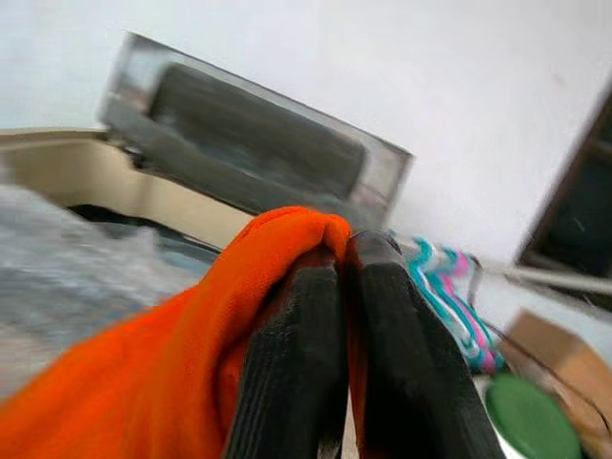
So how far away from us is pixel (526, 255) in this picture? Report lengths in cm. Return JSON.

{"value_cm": 81.4}

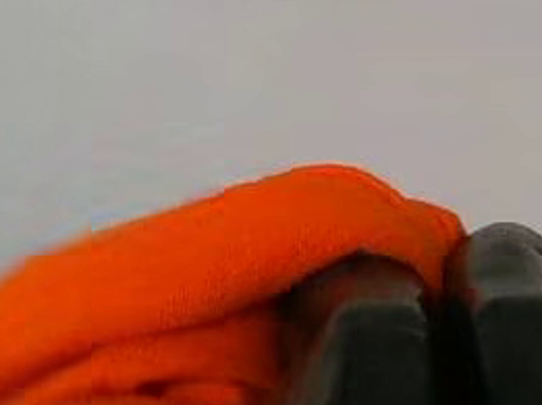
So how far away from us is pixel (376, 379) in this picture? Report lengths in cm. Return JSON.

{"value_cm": 6.4}

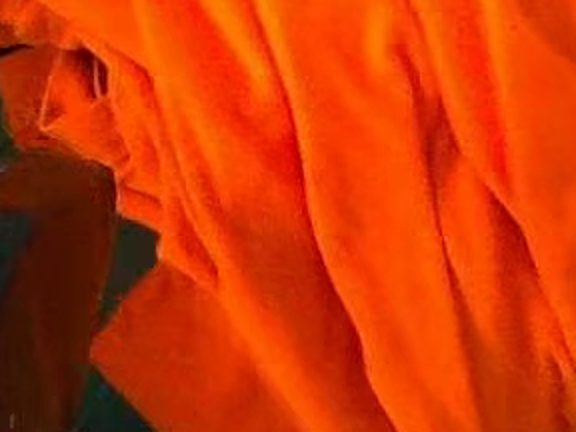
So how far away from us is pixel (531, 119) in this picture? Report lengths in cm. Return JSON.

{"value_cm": 13.4}

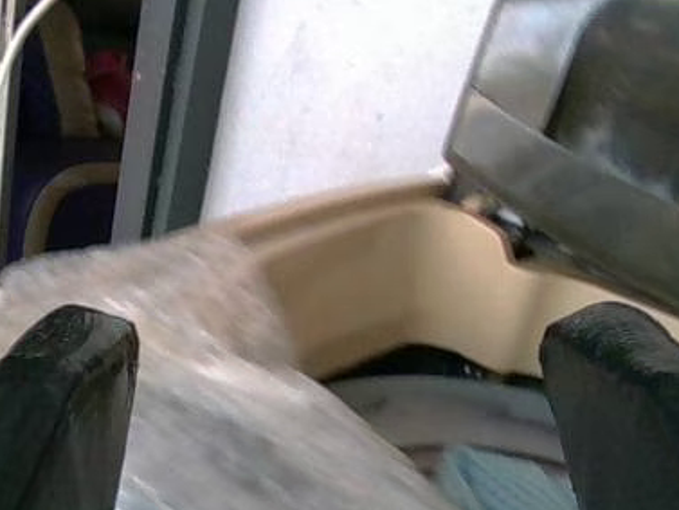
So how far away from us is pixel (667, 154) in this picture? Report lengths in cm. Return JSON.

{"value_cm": 37.7}

